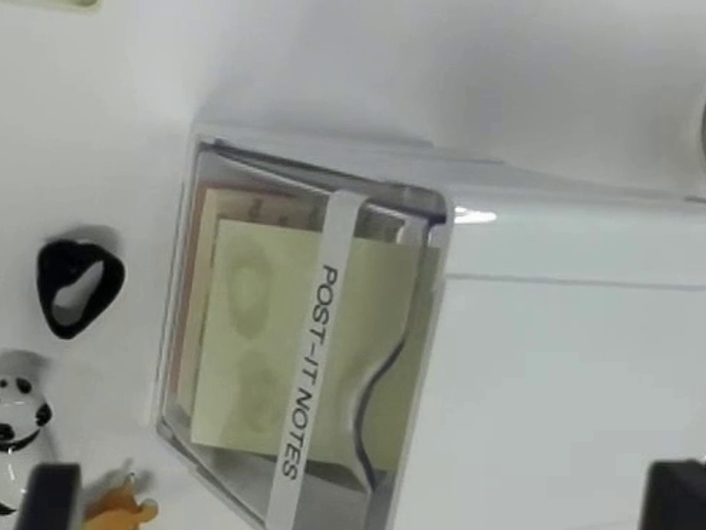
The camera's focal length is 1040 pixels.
### camera to pixel column 439, row 344 distance pls
25.4 centimetres

### camera to pixel column 343, row 20 distance pls
38.1 centimetres

### camera to pixel column 511, row 402 distance pls
27.5 centimetres

